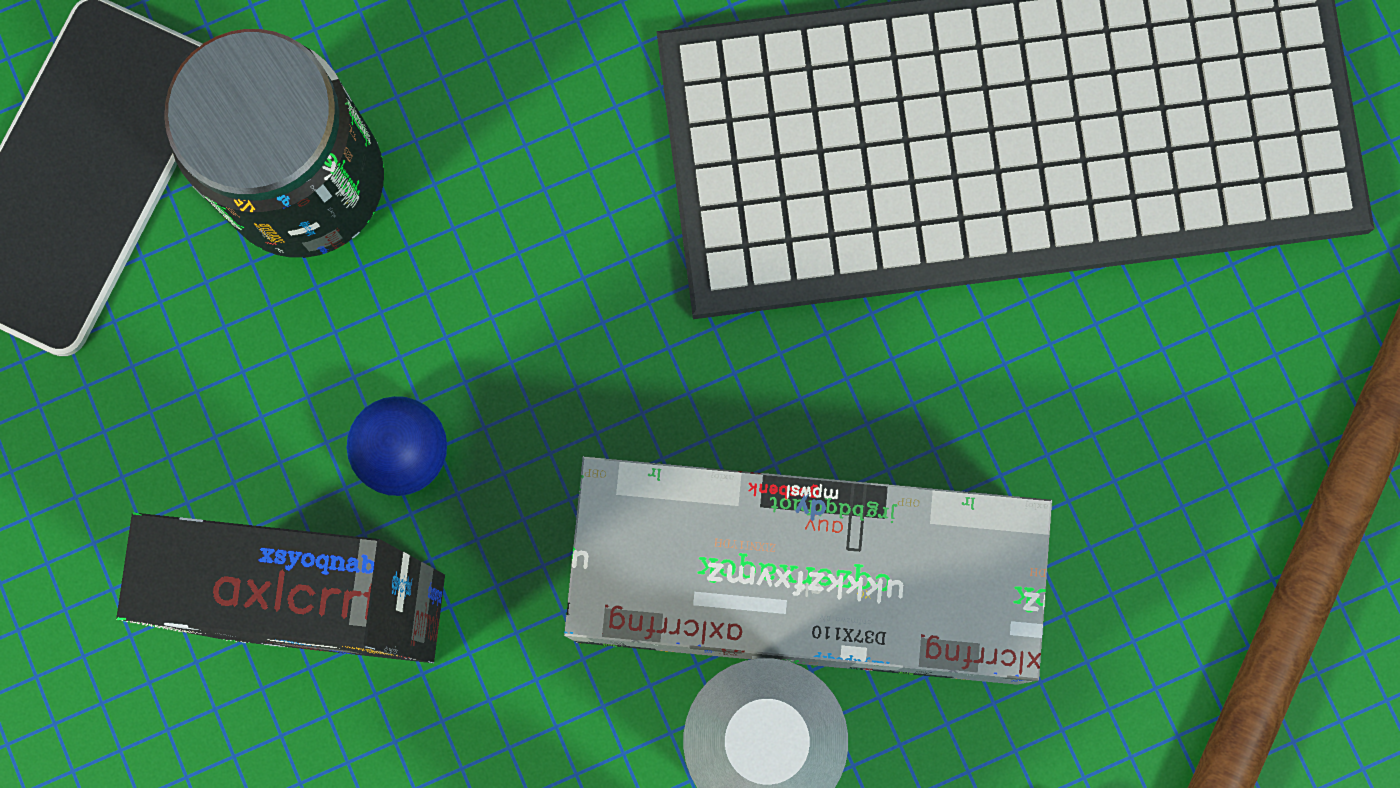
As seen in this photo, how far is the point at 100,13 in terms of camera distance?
101.8 centimetres

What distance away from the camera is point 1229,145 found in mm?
990

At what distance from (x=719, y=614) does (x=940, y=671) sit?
0.092m

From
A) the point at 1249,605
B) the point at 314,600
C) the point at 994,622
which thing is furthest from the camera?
the point at 1249,605

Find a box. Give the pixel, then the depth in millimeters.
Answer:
(809,571), 908 millimeters

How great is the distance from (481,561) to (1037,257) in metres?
0.277

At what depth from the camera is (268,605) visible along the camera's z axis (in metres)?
0.804

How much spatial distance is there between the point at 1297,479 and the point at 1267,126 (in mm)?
155

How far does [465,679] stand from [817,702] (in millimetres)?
202

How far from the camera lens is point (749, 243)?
0.990m

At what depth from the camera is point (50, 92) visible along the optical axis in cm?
101.3

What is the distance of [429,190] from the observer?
1011 mm

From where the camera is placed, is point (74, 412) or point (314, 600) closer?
point (314, 600)

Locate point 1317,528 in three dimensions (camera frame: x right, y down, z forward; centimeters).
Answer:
(26.2, 5.7, 95.8)

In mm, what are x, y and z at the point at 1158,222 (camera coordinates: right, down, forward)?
(200, -75, 985)

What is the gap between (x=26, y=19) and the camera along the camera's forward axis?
1.027 meters

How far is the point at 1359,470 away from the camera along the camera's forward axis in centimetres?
95.9

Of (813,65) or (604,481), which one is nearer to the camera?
(604,481)
